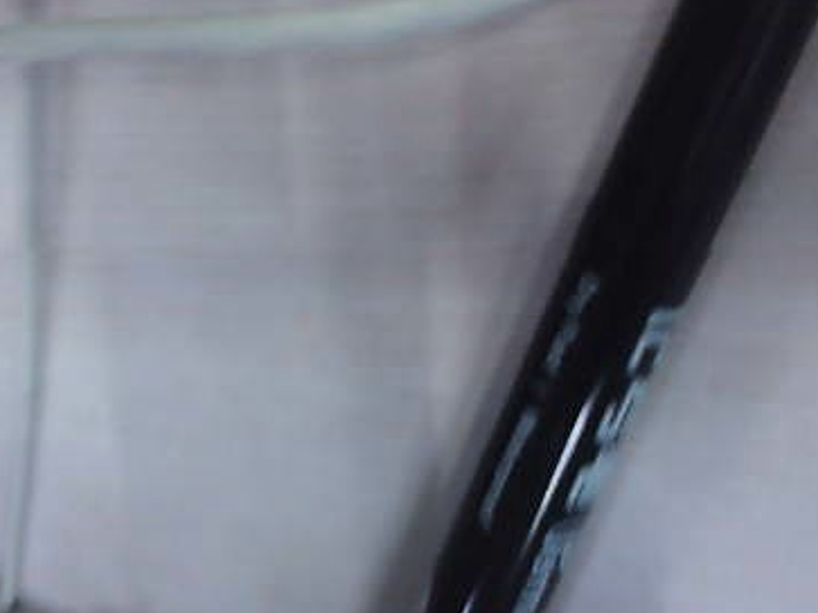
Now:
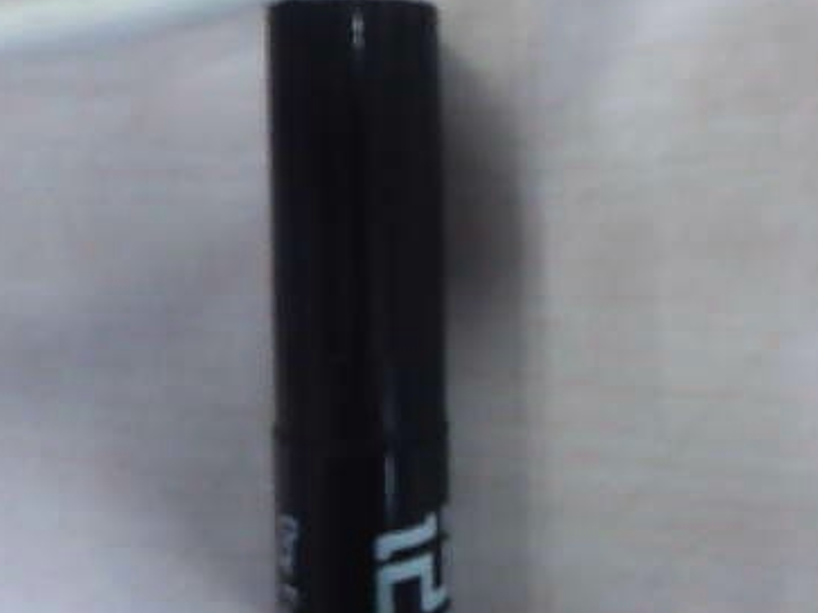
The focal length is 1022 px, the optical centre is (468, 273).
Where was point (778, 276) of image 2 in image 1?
out of view
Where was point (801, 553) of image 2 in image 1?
out of view
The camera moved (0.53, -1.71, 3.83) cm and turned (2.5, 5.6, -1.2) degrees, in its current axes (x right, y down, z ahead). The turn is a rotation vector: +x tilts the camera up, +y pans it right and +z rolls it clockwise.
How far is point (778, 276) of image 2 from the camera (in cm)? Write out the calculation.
Same point in image 1: out of view, so can't triangulate
Depth ≈ 8.7 cm
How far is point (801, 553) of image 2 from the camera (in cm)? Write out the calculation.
Same point in image 1: out of view, so can't triangulate
Depth ≈ 9.0 cm
